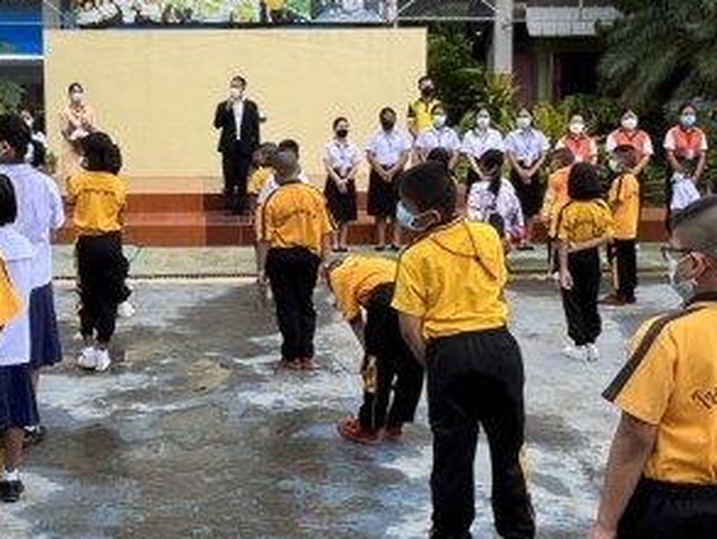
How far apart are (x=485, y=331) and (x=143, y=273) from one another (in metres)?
8.24

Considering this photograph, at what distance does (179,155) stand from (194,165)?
0.84 ft

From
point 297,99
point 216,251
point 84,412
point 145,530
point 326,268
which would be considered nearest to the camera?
point 145,530

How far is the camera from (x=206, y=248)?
14.5m

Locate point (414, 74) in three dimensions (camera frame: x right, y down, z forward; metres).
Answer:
(0.81, -2.83, 18.47)

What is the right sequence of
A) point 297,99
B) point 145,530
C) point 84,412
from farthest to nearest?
point 297,99 > point 84,412 > point 145,530

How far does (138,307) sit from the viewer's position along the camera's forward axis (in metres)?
10.9

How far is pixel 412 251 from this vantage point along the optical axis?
505 centimetres

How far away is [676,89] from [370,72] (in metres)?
4.48

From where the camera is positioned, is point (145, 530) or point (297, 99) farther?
point (297, 99)

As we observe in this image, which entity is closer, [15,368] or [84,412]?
[15,368]

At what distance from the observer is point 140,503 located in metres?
5.87

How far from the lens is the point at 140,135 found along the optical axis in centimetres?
1796

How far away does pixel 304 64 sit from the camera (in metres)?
18.4

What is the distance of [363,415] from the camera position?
22.6 feet

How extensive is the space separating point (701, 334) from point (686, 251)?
0.72 ft

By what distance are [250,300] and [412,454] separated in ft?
16.0

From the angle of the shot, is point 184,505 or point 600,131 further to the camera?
point 600,131

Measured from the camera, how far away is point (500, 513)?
5095 millimetres

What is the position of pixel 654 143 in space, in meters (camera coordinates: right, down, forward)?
(4.42, -1.90, 19.44)

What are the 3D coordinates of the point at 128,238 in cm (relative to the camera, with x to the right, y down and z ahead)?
(-268, -35, 1458)

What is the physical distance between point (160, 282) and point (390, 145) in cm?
345

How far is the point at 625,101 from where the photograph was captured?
19.4 metres
